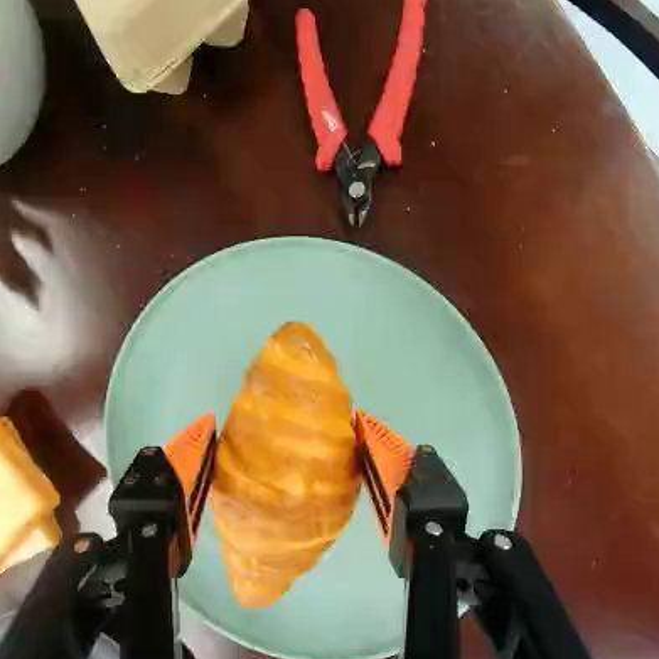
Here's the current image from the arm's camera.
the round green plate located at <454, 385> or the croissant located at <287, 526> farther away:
the round green plate
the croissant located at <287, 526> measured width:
6 cm
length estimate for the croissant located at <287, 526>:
13 cm
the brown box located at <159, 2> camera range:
20 cm
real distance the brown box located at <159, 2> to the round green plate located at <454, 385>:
25 cm
